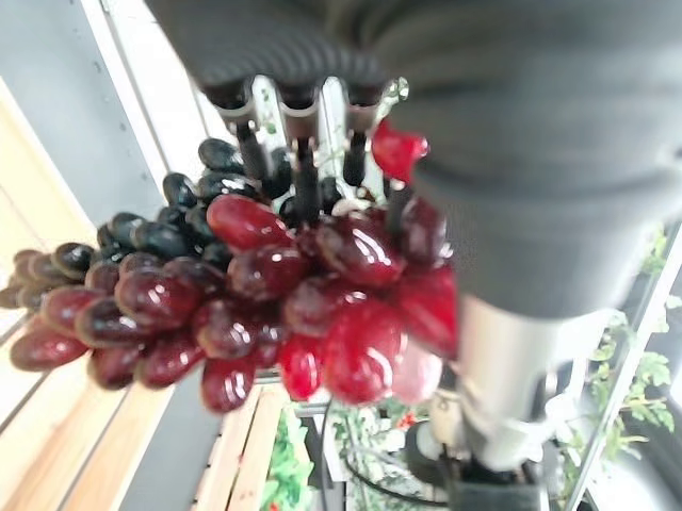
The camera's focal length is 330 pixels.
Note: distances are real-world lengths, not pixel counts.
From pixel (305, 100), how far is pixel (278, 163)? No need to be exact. 5 centimeters.
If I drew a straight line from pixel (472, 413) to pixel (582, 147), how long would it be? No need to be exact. 8 centimeters.
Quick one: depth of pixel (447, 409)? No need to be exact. 26 centimeters.
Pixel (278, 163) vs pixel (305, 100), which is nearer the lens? Pixel (305, 100).
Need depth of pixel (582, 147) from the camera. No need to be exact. 5 centimeters.
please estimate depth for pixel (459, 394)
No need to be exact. 11 centimeters.
